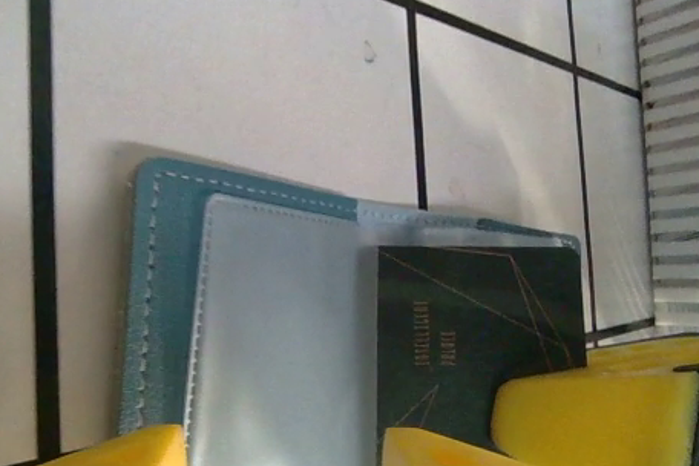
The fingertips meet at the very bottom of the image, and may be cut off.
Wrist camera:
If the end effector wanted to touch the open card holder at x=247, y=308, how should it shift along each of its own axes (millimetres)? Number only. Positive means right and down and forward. (-7, -7, +31)
